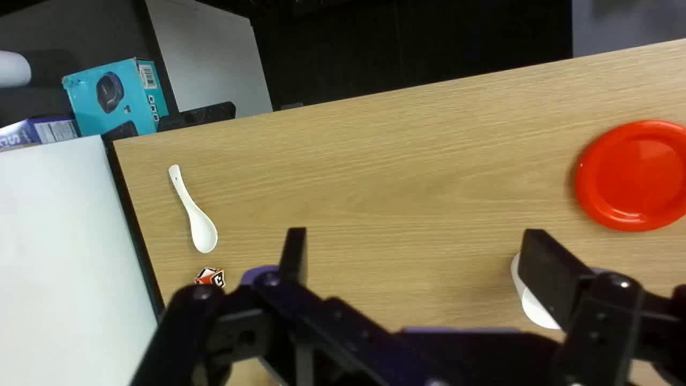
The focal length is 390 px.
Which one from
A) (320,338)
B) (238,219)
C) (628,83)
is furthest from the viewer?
(238,219)

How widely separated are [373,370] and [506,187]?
0.48 metres

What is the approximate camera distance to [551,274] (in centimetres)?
13.7

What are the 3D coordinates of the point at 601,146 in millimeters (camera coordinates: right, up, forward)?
(303, 58, 463)

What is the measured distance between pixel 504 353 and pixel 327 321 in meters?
0.04

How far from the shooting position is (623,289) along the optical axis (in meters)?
0.11

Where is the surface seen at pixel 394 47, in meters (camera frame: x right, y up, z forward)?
(0.156, 0.453, 1.201)

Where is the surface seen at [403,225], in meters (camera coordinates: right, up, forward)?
(0.084, -0.042, 0.550)

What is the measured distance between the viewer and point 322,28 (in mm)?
1224

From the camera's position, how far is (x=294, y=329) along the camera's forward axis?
0.316 ft

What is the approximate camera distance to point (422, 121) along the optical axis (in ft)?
1.66

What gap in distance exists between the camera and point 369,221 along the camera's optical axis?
0.56 meters

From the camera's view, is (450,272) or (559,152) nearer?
(559,152)

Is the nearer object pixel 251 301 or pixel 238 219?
pixel 251 301

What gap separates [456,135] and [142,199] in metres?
0.49

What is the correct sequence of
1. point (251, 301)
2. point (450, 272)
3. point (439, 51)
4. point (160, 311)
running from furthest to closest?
1. point (439, 51)
2. point (160, 311)
3. point (450, 272)
4. point (251, 301)

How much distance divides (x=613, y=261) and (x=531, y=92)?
0.804ft

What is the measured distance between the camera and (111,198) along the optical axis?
648 millimetres

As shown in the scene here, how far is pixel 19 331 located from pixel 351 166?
494 mm

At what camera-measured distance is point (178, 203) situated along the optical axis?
0.62 metres

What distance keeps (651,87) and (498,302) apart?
12.65 inches

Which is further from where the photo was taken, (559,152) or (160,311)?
(160,311)

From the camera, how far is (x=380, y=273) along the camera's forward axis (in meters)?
0.58
